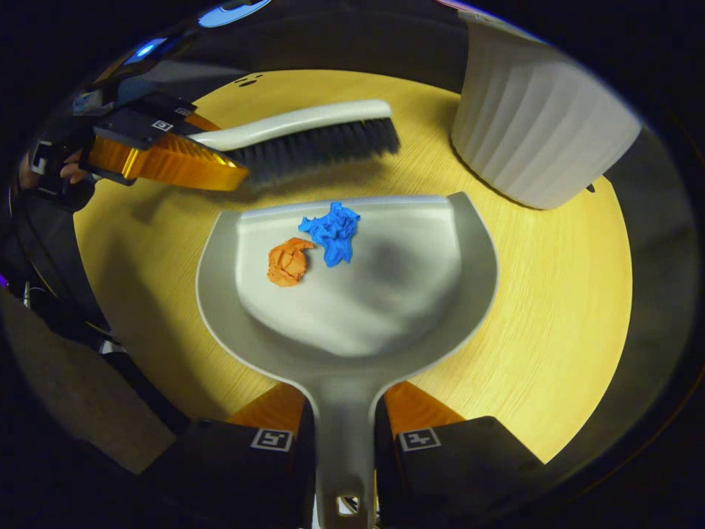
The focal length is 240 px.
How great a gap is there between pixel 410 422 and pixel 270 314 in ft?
0.44

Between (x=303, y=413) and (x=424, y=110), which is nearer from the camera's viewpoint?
(x=303, y=413)

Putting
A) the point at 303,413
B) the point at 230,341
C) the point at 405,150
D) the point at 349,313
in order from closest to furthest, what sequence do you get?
the point at 303,413
the point at 230,341
the point at 349,313
the point at 405,150

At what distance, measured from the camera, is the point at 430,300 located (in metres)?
0.17

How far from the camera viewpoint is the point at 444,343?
124mm

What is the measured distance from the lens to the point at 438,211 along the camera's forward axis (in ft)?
0.62

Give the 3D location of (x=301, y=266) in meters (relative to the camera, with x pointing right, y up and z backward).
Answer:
(-0.039, -0.002, -0.178)

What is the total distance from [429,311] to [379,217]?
94 mm

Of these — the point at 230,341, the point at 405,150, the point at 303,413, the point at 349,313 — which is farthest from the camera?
the point at 405,150

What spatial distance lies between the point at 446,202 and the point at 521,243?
0.11 m

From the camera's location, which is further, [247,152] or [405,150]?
[405,150]

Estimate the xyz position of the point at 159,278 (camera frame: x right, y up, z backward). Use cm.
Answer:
(-22.2, -1.6, -20.4)

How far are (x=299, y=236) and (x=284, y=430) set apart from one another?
0.528 ft

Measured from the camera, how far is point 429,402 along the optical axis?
9.3cm

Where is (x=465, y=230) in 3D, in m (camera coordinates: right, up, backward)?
(0.089, 0.031, -0.169)

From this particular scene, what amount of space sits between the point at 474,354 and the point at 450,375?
29mm

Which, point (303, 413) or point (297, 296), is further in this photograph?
point (297, 296)

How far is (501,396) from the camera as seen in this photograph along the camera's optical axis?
0.15 m

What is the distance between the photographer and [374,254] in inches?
7.23

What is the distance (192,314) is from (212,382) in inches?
3.11

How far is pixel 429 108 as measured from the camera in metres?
0.30

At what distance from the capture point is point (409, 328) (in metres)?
0.16

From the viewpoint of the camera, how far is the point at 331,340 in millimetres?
161
